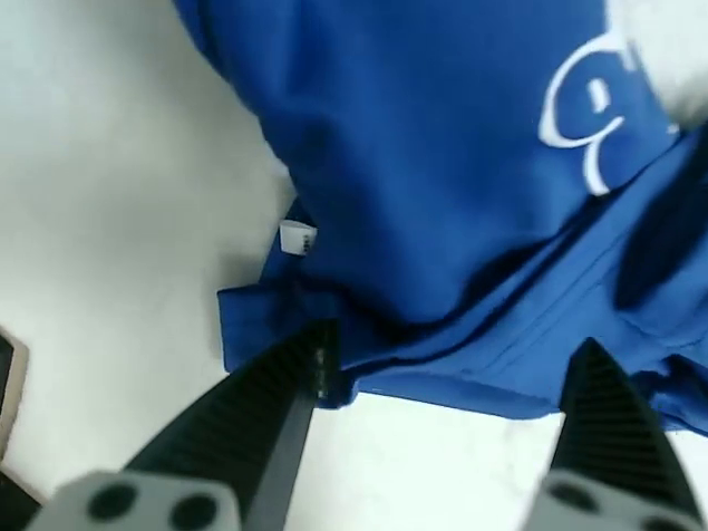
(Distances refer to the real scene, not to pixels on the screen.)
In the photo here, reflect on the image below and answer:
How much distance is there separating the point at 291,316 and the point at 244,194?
0.047m

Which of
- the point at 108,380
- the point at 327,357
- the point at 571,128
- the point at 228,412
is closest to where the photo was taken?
the point at 228,412

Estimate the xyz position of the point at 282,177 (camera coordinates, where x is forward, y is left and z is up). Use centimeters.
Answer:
(17.0, 2.4, 2.9)

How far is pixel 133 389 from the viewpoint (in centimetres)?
19.6

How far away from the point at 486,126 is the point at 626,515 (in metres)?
0.122

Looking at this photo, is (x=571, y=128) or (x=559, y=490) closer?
(x=559, y=490)

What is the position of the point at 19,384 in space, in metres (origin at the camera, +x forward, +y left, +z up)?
(0.196, 0.129, -0.046)

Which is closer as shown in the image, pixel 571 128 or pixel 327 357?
pixel 327 357

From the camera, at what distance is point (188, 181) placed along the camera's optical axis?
6.71 inches

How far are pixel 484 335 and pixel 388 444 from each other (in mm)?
61

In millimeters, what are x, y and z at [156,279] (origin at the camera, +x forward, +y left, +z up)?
(182, 70, -5)

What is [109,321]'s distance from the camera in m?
0.187

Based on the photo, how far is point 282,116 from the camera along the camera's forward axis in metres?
0.152

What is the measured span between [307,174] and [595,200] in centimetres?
9.9

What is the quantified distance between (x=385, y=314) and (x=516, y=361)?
5.2 centimetres

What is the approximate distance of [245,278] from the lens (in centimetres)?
18.1

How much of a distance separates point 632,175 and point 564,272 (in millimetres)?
39

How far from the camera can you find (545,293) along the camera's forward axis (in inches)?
7.01

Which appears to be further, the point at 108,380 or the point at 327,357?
the point at 108,380

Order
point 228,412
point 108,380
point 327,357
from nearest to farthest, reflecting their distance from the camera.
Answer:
point 228,412 < point 327,357 < point 108,380

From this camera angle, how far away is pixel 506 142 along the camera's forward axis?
6.41 inches

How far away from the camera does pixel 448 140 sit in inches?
6.41

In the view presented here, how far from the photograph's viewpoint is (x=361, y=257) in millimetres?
171
